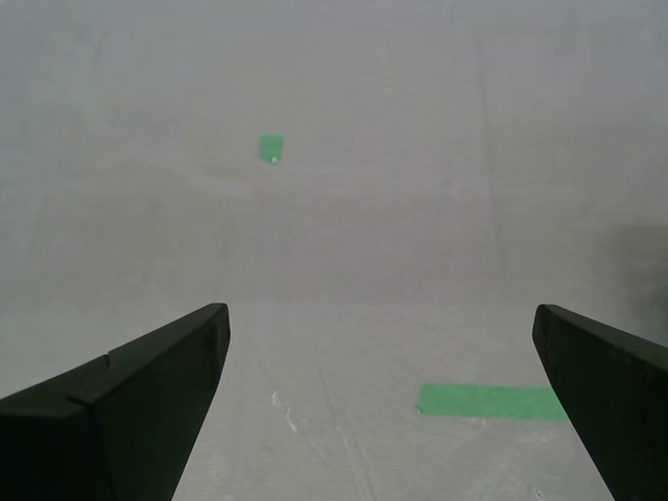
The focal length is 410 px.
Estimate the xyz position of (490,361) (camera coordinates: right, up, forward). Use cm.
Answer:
(9.4, -6.9, 26.2)

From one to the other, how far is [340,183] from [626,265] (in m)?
0.214

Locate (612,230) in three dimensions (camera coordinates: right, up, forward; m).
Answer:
(0.198, 0.018, 0.298)

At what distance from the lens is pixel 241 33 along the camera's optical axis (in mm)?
374

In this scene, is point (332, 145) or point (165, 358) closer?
point (165, 358)

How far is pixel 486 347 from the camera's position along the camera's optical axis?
266mm

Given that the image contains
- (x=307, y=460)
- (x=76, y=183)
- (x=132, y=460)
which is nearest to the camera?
(x=132, y=460)

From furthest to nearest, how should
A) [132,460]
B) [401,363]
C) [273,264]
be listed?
[273,264] > [401,363] > [132,460]

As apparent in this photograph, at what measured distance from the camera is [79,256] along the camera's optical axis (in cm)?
29.1

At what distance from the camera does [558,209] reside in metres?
0.304

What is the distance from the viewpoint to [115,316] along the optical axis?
274mm

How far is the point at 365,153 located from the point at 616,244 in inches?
7.71

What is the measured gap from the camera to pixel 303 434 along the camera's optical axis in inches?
9.68

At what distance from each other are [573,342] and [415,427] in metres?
0.180

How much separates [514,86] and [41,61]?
1.374 ft

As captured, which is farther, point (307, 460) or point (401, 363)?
point (401, 363)

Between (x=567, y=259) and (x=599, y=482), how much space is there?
0.140 meters

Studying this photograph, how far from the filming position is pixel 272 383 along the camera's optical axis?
0.845 feet

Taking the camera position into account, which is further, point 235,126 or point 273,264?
point 235,126

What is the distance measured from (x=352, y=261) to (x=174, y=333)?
209 mm

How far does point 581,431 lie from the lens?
0.289ft

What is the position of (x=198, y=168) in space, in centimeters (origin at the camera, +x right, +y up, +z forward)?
(-11.2, 6.7, 31.8)

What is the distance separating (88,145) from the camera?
32.8cm
